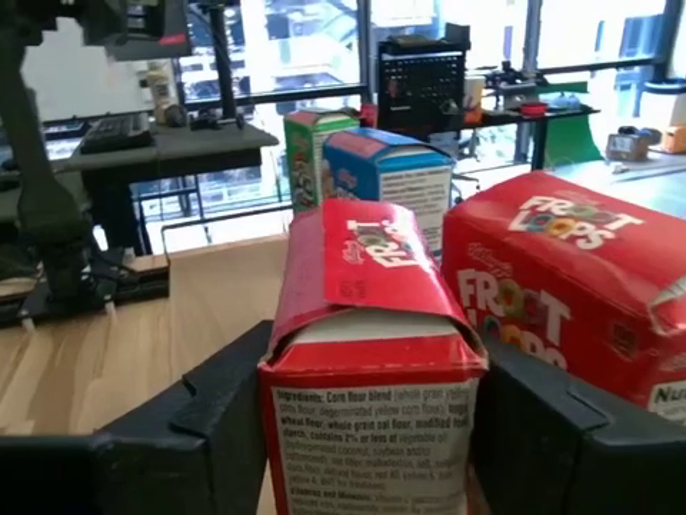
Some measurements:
Camera distance of the point at 682,149 (centimetres)? Reply in plain English.
Answer: Around 434 cm.
Find the depth of the red cereal box at 370,344. I need it in centimetres. Reply in plain English.
Answer: The red cereal box at 370,344 sits about 8 cm away.
Range to the point at 343,461 (centimetres)? Reply in plain English.
Answer: Close to 8 cm.
What is the direct line distance between the point at 100,424 and the red cereal box at 370,344 (centimetres)? Reply in plain English.
Answer: I get 46 cm.
Depth of the point at 540,428 from the viewer (centimetres)? Reply in plain English.
Answer: Approximately 7 cm.
Which is the closer of the two, the point at 59,80 or the point at 678,316? Reply in plain English.
Answer: The point at 678,316 is nearer.
So how far away from us is the point at 100,424 in this picture (centimetres)? Reply in plain English.
Answer: Depth: 45 cm.
Give me the range from the camera to the point at 87,404. I need it in centimetres. Reply in plain English.
Answer: It's 47 cm away.
